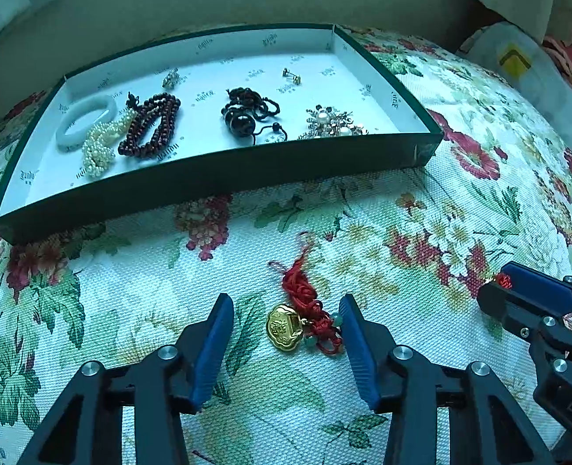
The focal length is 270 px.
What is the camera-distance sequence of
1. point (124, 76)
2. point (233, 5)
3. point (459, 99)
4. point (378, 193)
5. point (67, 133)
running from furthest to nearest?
1. point (233, 5)
2. point (459, 99)
3. point (124, 76)
4. point (67, 133)
5. point (378, 193)

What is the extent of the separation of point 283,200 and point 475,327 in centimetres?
14.1

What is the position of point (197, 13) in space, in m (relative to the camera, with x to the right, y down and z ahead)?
(-0.166, -0.409, 0.361)

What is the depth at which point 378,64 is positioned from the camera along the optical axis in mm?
202

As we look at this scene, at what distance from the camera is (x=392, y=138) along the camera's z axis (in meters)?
0.146

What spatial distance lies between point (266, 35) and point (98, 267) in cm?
28.2

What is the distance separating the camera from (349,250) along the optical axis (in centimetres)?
14.6

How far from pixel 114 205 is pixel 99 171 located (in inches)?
1.97

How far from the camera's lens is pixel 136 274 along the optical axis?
0.131 m

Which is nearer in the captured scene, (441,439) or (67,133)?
(441,439)

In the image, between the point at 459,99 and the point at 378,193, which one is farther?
the point at 459,99

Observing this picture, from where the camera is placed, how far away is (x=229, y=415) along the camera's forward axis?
10.1 cm

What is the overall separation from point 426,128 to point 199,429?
231 millimetres

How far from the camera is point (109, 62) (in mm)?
211

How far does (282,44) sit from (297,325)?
0.295m

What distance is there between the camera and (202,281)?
13.2 centimetres

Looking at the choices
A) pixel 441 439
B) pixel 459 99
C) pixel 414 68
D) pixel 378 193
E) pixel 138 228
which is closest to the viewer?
pixel 441 439

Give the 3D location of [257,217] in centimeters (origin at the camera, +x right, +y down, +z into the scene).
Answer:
(-1.6, -0.8, 15.3)

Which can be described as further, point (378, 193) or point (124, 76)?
point (124, 76)

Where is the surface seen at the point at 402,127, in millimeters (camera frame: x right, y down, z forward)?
(95, -86, 195)

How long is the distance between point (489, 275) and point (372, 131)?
13.9cm

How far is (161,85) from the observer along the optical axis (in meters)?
0.216

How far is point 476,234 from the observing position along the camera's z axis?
157 millimetres
